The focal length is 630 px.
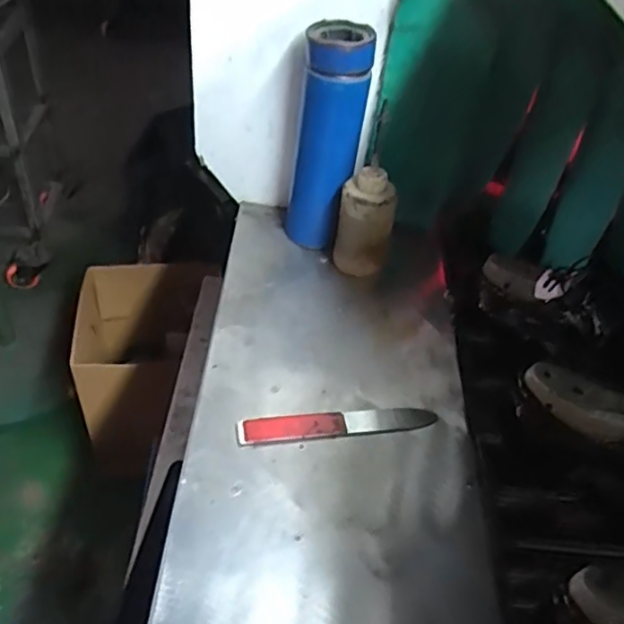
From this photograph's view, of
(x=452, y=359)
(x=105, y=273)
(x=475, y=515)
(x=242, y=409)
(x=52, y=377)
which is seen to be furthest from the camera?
(x=52, y=377)

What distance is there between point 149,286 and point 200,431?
0.785 meters

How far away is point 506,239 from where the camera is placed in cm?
69.9

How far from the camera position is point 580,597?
1.369ft

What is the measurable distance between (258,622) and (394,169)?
480mm

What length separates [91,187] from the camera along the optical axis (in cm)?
173.4

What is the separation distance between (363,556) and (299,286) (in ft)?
0.953

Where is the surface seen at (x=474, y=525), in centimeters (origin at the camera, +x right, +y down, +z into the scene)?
(12.0, 15.8, 46.8)

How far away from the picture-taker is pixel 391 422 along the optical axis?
532 millimetres

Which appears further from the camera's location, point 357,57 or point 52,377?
point 52,377

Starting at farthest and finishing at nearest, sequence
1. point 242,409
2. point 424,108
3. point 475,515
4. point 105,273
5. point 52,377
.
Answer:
point 52,377 > point 105,273 > point 424,108 > point 242,409 > point 475,515

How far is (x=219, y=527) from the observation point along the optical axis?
18.03 inches

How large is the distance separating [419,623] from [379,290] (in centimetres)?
34.5

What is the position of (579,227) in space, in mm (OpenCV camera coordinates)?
(285, -90, 673)

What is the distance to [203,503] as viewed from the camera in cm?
47.2

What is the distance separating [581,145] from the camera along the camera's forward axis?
64.4cm

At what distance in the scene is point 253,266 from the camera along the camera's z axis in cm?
65.7

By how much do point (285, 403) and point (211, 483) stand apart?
93 millimetres

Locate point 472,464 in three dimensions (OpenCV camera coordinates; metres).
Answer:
(0.129, 0.124, 0.512)

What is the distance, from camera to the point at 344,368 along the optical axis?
0.569m

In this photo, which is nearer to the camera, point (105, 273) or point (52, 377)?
point (105, 273)

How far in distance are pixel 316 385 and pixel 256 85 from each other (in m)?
0.323

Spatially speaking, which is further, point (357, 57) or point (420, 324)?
point (420, 324)
